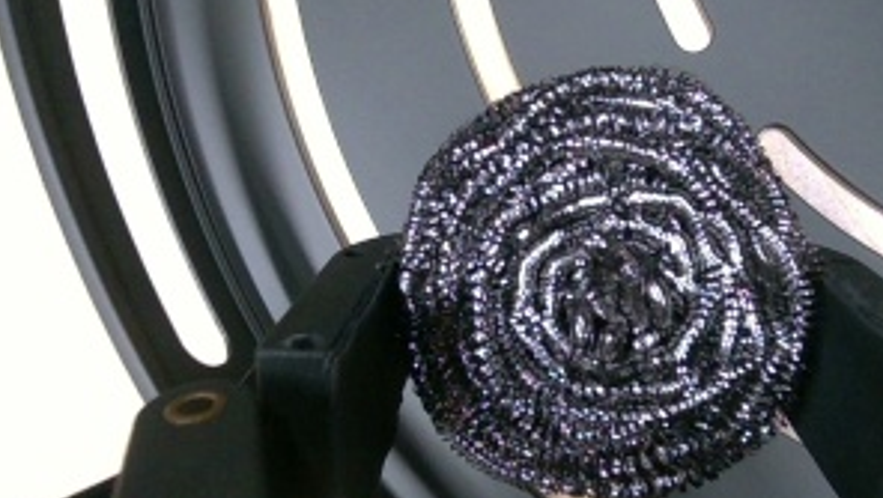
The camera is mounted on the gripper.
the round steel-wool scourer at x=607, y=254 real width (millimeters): 47
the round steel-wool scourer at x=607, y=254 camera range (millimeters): 69
